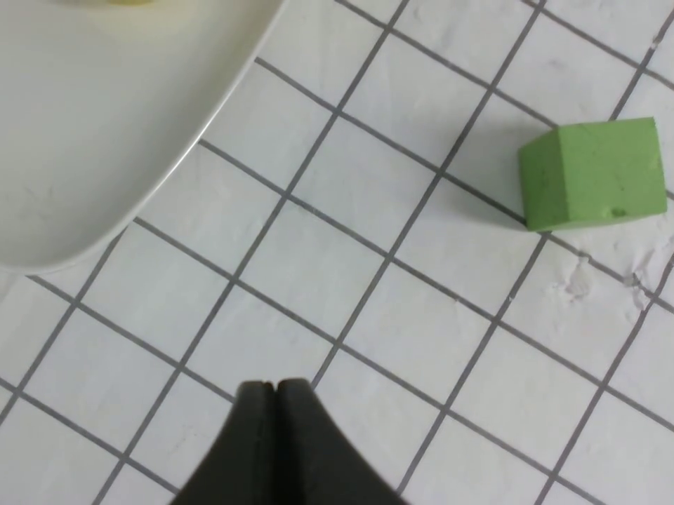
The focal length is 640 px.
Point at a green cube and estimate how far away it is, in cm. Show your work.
Location: (590, 165)
Edge pixels: (586, 124), (597, 225)
Apparent size = √((597 − 586)² + (225 − 124)²) = 102 px
True size ≈ 3.6 cm
Depth = focal length × true size ÷ apparent size = 640 × 3.6 ÷ 102 = 22.6 cm
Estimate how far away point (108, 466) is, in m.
0.249
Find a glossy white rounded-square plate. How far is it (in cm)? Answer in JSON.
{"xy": [0, 116], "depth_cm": 25.0}
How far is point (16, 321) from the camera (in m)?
0.254
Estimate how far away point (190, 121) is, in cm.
24.5
